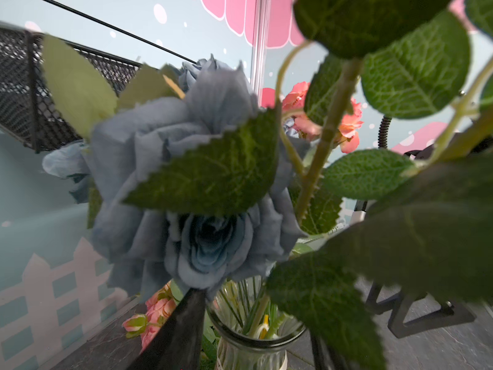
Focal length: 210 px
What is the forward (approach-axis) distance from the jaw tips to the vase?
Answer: Around 2.4 centimetres
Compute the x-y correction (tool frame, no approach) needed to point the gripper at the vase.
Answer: 0.3 centimetres left / 9.4 centimetres down
